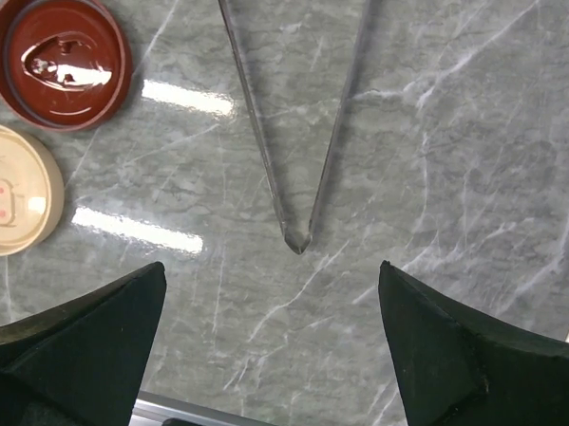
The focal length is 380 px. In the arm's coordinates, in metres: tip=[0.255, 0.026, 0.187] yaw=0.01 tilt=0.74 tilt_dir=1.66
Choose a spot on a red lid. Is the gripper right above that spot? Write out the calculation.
Red lid: at (61, 61)
Going straight down, the gripper lands at: (294, 217)
Gap right in the image ≈ -0.197 m
Gap up in the image ≈ 0.134 m
Image right, in the arm's axes = (cos(yaw), sin(yaw)) = (cos(0.01), sin(0.01)) = (1.000, 0.010)
Image up, in the arm's axes = (-sin(yaw), cos(yaw)) = (-0.010, 1.000)
Move = gap right * image right + gap up * image up = -0.197 * (1.000, 0.010) + 0.134 * (-0.010, 1.000) = (-0.198, 0.132) m
Goal = tip + move = (0.255, 0.026) + (-0.198, 0.132) = (0.057, 0.158) m
Distance to move = sqrt((-0.198)^2 + 0.132^2) = 0.238 m
Lined up (within 0.02 m)? 0.238 >= 0.02, so no
